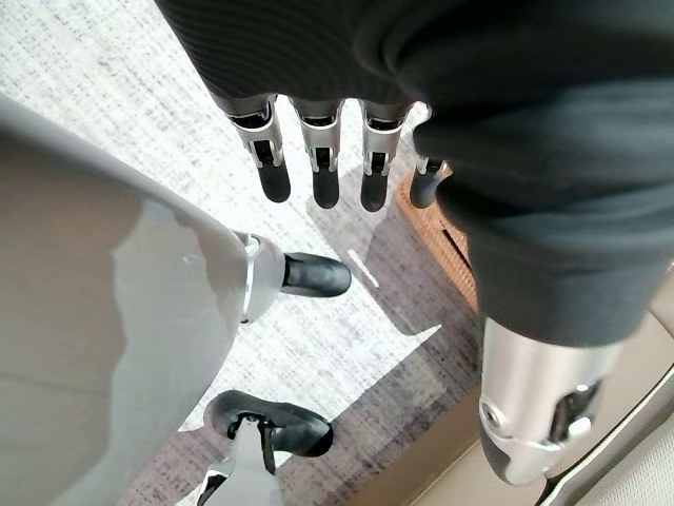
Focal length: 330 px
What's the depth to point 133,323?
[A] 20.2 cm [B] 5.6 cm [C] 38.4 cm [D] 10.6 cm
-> D
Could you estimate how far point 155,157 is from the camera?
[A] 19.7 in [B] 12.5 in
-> A
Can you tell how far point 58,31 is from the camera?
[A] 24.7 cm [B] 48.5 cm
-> B
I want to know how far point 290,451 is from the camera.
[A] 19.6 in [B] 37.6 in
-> A
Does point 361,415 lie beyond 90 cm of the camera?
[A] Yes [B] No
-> B
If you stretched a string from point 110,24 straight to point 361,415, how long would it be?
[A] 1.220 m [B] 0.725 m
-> B
